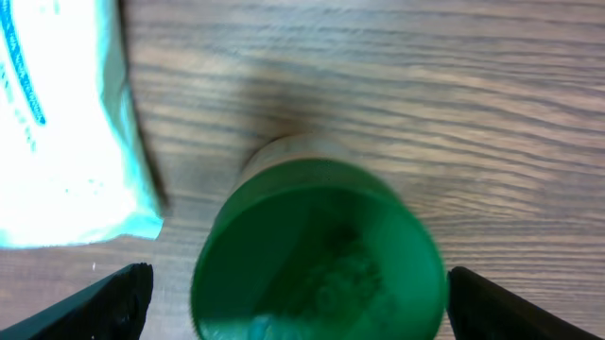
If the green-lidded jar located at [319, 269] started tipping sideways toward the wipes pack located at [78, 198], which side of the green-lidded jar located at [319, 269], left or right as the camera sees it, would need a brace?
left

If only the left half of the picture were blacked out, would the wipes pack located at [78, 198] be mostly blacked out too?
yes

